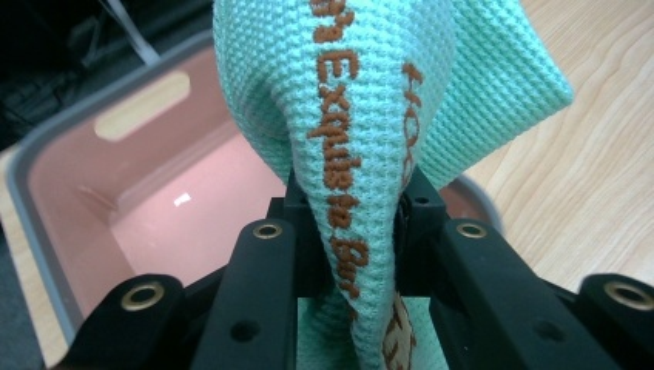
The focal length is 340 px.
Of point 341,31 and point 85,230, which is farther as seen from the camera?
point 85,230

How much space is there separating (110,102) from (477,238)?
277 mm

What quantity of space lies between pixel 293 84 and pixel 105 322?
0.056 m

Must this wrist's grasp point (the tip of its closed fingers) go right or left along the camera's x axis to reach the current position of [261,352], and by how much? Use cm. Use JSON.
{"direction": "left", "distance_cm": 1.9}

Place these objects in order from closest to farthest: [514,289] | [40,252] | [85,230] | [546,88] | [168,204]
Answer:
[514,289] → [546,88] → [40,252] → [85,230] → [168,204]

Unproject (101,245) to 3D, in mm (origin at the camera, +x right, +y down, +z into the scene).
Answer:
(-166, 45, 244)

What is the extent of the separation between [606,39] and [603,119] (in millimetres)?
117

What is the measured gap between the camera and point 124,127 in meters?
0.266

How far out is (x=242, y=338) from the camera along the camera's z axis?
2.05 inches

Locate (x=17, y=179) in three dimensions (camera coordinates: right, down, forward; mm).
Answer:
(-201, -4, 216)

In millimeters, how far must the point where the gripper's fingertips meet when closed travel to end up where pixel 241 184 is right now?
202

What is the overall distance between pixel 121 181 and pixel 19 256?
103 millimetres

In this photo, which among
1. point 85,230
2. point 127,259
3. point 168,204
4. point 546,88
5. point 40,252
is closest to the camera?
point 546,88

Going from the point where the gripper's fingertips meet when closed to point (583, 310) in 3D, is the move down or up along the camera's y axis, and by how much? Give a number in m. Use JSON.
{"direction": "down", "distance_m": 0.021}

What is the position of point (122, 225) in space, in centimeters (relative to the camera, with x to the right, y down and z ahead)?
(-17.5, 3.5, 28.4)

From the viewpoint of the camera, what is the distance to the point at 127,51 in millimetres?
1371

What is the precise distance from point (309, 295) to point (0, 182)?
0.384 meters

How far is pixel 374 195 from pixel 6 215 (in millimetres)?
380

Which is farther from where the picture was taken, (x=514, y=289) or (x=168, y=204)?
(x=168, y=204)

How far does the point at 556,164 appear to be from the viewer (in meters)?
0.273

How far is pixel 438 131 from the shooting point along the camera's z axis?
0.101 meters

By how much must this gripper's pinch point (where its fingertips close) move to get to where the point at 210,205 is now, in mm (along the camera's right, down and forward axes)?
(-110, 16, 174)

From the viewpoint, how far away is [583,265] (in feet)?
0.751

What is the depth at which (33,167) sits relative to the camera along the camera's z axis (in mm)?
229

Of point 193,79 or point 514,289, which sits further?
point 193,79

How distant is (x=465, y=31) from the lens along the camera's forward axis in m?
0.089

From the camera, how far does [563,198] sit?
25.7 centimetres
